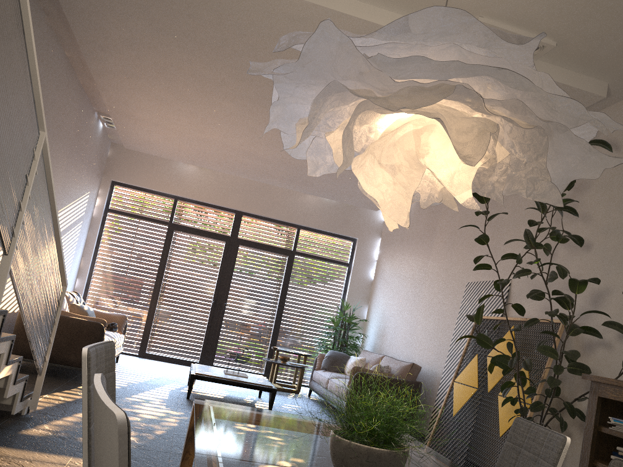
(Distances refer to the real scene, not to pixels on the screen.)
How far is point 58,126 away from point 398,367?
5.13 meters

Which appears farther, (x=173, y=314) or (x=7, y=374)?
(x=173, y=314)

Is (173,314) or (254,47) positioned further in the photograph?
(173,314)

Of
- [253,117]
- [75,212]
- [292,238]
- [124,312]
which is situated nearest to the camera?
[253,117]

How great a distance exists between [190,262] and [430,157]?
8.66m

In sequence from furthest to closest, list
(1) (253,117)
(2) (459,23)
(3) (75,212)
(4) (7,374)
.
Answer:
(3) (75,212), (1) (253,117), (4) (7,374), (2) (459,23)

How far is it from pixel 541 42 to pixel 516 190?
9.47 ft

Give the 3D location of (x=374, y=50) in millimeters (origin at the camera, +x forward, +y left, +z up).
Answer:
(1484, -168, 486)

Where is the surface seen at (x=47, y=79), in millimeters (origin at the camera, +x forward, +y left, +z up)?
(5836, 2765, 1609)

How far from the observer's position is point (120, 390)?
236 inches

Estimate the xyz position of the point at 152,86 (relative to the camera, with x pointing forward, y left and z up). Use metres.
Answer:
(6.33, 1.80, 1.67)

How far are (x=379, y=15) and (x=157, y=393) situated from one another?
183 inches

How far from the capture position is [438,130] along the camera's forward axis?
1.55 m

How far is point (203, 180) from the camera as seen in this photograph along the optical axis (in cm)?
989

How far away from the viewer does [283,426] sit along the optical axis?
2090mm

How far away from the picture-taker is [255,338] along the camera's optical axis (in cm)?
990

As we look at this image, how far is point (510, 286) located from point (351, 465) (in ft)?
15.4

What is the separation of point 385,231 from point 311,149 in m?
8.47

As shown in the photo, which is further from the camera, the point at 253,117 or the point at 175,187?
the point at 175,187

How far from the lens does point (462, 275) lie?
687 centimetres

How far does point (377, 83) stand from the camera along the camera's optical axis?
1.41 metres

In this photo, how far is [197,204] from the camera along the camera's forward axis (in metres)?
9.96

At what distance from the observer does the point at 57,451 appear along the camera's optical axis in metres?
3.47
